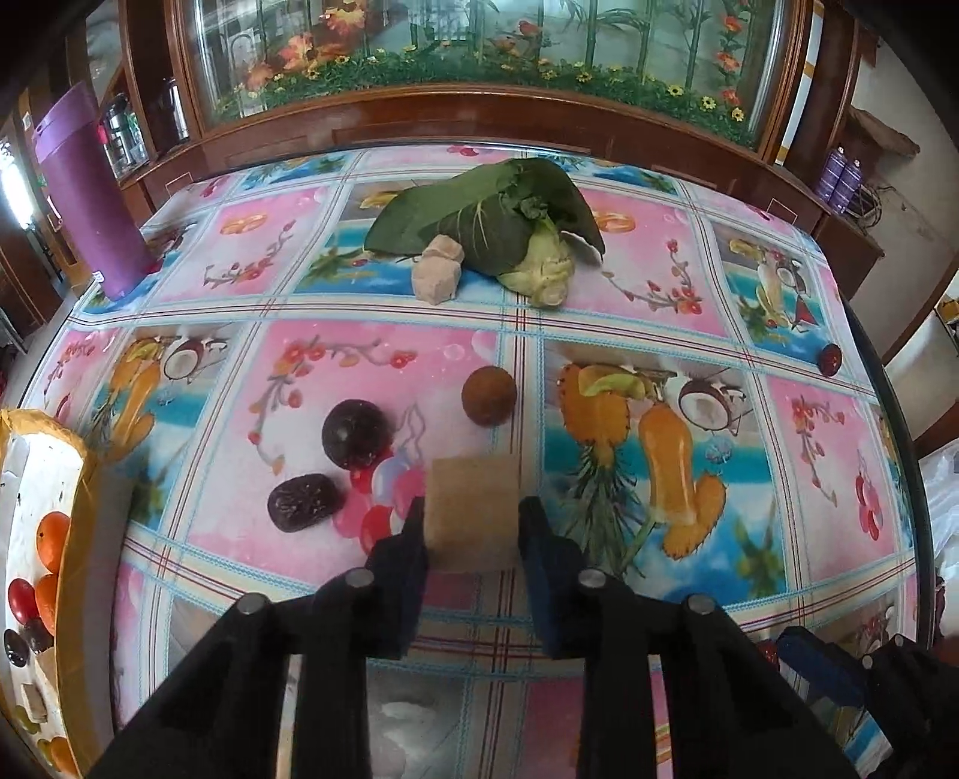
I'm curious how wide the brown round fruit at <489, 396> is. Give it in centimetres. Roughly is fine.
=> 2 cm
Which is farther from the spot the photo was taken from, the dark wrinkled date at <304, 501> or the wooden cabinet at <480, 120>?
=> the wooden cabinet
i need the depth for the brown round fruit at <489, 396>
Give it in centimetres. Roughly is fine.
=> 13 cm
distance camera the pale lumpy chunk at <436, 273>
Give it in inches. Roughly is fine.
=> 7 in
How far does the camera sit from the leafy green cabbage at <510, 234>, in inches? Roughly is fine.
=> 6 in
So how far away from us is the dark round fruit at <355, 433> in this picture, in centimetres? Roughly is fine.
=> 12 cm
